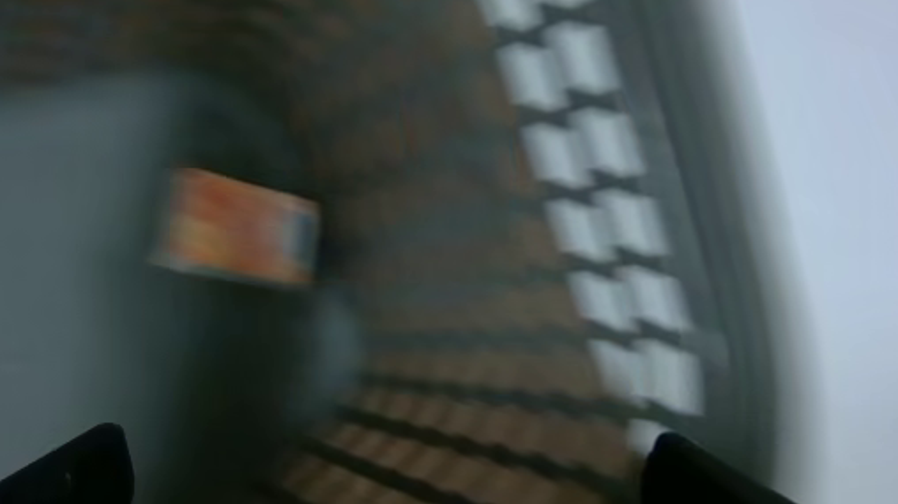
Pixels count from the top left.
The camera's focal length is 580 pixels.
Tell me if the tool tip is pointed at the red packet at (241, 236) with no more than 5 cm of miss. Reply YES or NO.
NO
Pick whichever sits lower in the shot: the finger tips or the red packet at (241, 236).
The finger tips are lower in the shot.
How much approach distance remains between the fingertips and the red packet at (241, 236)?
Roughly 0.220 m ahead of the tips.
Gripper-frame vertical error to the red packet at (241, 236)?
Move the gripper 0.055 m down.
